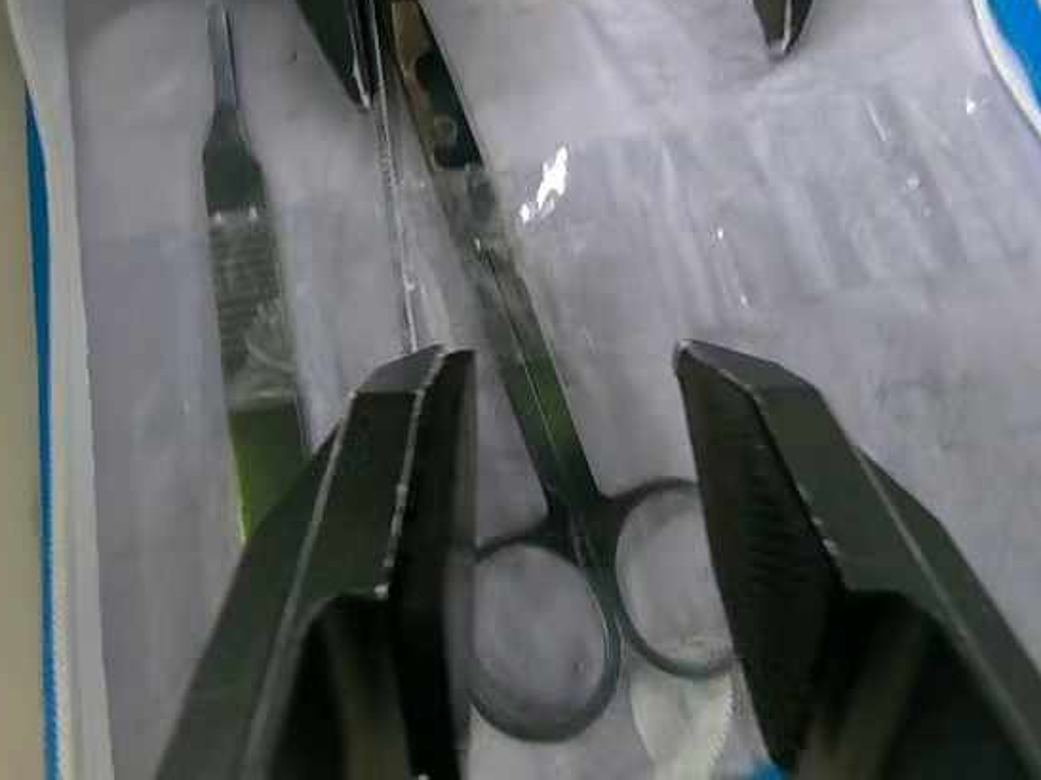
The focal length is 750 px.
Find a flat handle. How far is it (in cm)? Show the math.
Location: (250, 288)
Edges: (211, 275), (279, 268)
Apparent size = √((279 - 211)² + (275 - 268)²) = 68 px
True size ≈ 1.1 cm
Depth = focal length × true size / apparent size = 750 × 1.1 / 68 = 12.1 cm
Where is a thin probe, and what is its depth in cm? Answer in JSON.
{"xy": [396, 231], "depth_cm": 12.0}
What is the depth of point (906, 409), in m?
0.115
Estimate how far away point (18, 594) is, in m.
0.105
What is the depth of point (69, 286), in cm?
11.4
